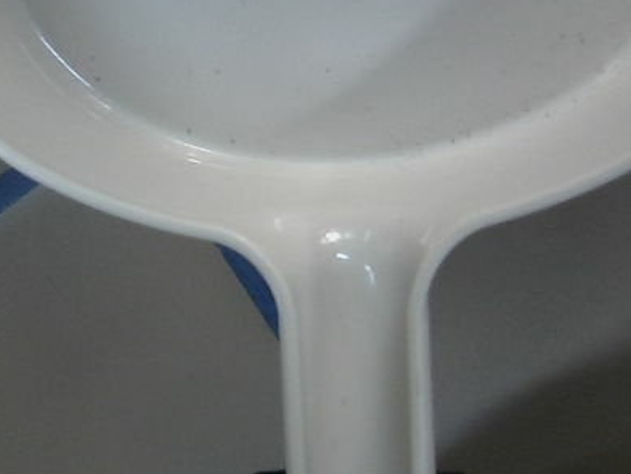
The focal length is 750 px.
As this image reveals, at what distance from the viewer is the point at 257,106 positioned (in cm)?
19.2

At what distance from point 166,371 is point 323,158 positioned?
97 mm

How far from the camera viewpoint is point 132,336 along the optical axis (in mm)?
241

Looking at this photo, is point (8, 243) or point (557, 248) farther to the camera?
point (8, 243)

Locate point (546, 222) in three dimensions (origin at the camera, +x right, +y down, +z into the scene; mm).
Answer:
(66, -4, 214)

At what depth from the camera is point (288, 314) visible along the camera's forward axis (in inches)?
5.91

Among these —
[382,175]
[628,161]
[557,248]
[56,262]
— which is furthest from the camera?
[56,262]

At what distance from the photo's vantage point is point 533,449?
229 millimetres

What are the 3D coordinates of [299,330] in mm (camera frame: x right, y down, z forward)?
(-3, 19, 149)

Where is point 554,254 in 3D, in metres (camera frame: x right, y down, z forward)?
(0.069, 0.005, 0.217)

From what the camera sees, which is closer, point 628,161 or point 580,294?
point 628,161

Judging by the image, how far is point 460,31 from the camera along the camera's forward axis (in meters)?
0.19

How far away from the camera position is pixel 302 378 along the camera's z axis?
5.82 inches

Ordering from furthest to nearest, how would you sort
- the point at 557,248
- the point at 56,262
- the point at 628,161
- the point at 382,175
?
the point at 56,262, the point at 557,248, the point at 382,175, the point at 628,161

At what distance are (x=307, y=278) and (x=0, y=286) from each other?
14.0 cm

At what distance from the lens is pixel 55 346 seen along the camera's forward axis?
0.807 ft

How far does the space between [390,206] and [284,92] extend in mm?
49

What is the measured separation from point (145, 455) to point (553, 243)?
14.8 cm

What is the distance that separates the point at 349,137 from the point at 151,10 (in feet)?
0.20

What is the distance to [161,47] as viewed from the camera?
0.632ft

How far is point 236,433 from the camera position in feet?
0.79

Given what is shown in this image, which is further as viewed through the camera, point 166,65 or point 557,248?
point 557,248
